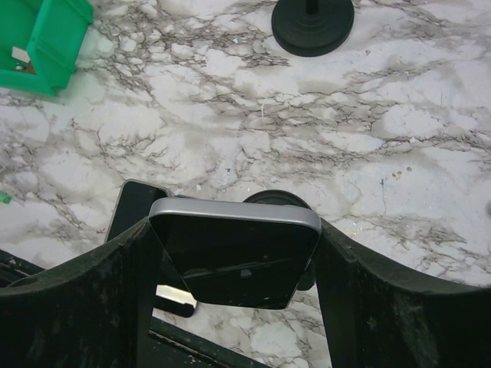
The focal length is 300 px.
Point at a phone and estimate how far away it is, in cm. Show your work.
Location: (239, 254)
Edge pixels: (164, 248), (310, 259)
Apparent size = sqrt((310 - 164)^2 + (259 - 248)^2) = 146 px
True size: about 7.0 cm
Depth = focal length * true size / apparent size = 300 * 7.0 / 146 = 14.4 cm
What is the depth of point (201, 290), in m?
0.192
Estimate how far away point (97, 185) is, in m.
0.434
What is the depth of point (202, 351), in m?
0.366
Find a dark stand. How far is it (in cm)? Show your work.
Location: (309, 27)
Edge pixels: (272, 28), (351, 28)
Apparent size = 351 - 272 = 79 px
True size: about 10.6 cm
Depth = focal length * true size / apparent size = 300 * 10.6 / 79 = 40.3 cm
